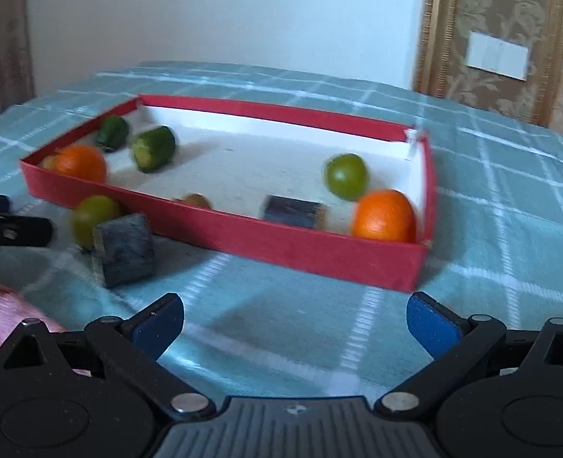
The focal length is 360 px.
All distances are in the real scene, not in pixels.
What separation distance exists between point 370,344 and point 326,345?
2.2 centimetres

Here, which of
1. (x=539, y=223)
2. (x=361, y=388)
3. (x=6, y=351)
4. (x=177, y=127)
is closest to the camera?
(x=6, y=351)

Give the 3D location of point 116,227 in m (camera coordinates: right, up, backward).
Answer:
(-0.089, 0.000, -0.178)

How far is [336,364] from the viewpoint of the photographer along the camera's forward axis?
15.5cm

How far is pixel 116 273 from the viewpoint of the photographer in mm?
178

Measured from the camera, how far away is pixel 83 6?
81.5 centimetres

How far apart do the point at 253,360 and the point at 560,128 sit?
1.116 meters

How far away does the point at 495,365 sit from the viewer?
7.8cm

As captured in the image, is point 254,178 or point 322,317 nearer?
point 322,317

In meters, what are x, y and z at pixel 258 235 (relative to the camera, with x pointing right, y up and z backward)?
(-0.013, -0.004, -0.195)

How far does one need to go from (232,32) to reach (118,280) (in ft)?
2.815

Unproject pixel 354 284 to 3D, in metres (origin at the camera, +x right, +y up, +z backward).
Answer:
(0.041, -0.032, -0.199)

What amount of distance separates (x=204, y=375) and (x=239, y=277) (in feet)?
0.217

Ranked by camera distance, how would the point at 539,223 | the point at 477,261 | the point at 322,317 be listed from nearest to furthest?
1. the point at 322,317
2. the point at 477,261
3. the point at 539,223

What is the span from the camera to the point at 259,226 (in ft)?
0.624

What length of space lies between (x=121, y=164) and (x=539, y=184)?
435 mm

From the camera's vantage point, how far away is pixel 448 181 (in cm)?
31.0

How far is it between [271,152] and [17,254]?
0.235 metres

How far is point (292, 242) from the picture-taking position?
0.628 ft

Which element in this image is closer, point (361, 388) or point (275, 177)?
point (361, 388)

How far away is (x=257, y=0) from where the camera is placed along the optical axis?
786 mm

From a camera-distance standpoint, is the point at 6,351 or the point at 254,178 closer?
the point at 6,351

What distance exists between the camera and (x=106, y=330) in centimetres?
8.1
